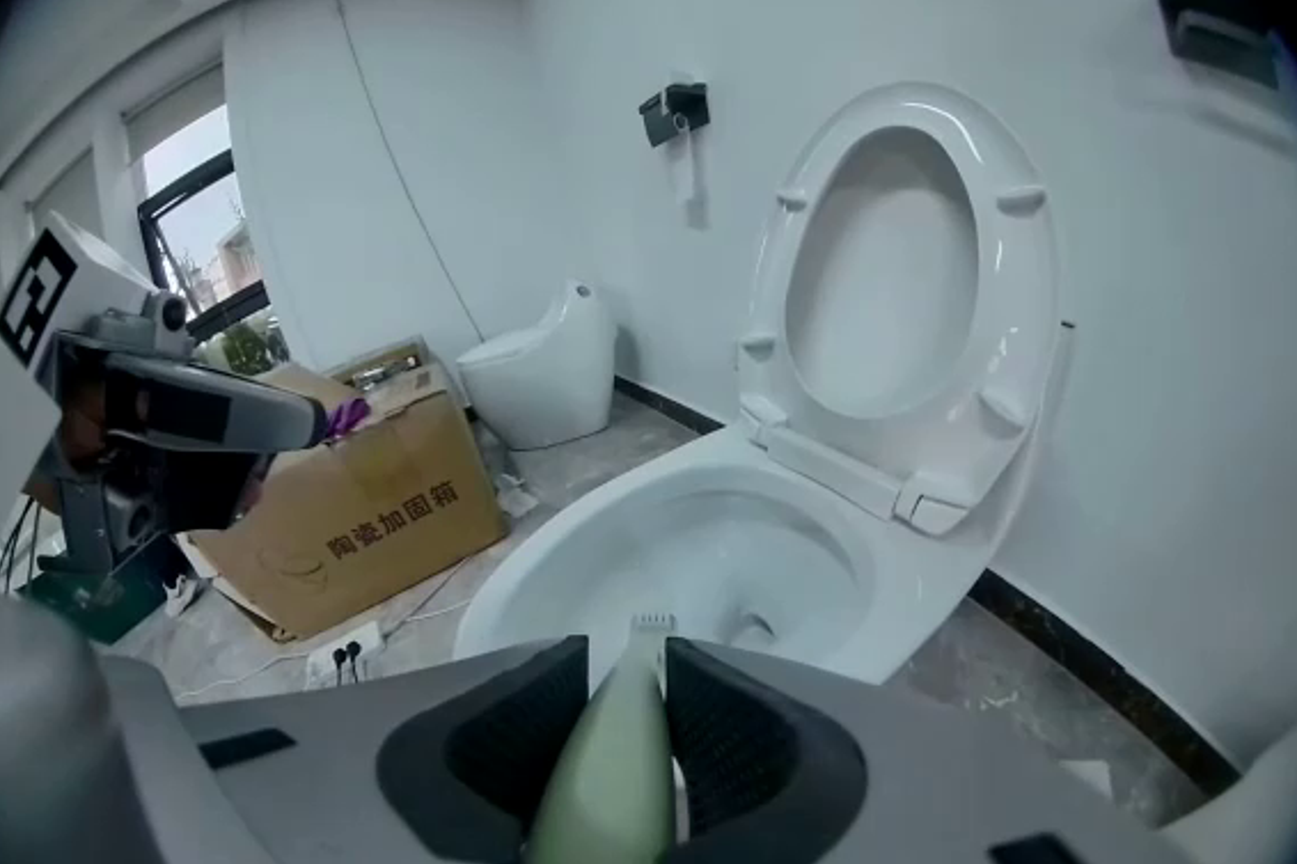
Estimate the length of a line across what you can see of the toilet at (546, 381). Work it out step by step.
Real size ≈ 64.1 cm
Opposite edges: (487, 423), (615, 334)
Size in pixels = √((615 - 487)² + (423 - 334)²) = 156 px
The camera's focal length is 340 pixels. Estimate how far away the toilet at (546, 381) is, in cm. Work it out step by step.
Depth = focal length × real size / size in pixels = 340 × 64.1 / 156 = 139.7 cm
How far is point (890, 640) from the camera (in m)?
0.22
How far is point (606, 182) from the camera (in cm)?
117.9
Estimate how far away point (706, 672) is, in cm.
8.5
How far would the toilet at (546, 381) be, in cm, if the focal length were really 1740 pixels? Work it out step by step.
Depth = focal length × real size / size in pixels = 1740 × 64.1 / 156 = 715.0 cm
